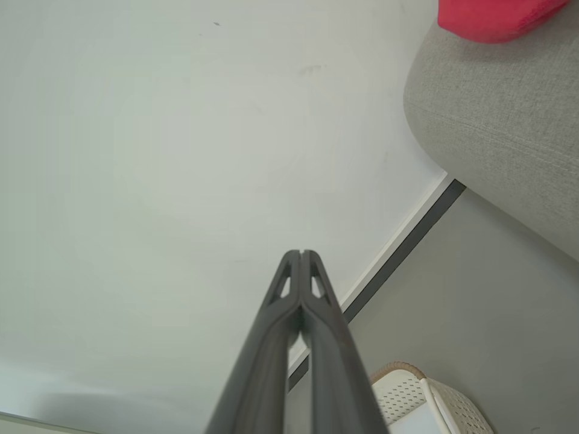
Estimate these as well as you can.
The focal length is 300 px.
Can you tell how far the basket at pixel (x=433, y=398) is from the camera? Approx. 355 millimeters
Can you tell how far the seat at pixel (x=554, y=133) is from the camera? Approx. 190 millimeters
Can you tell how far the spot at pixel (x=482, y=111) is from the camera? Approx. 256 millimeters
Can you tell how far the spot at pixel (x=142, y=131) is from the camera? Approx. 556 millimeters
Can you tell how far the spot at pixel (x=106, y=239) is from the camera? Approx. 649 millimeters
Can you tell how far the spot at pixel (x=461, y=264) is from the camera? Approx. 587 millimeters
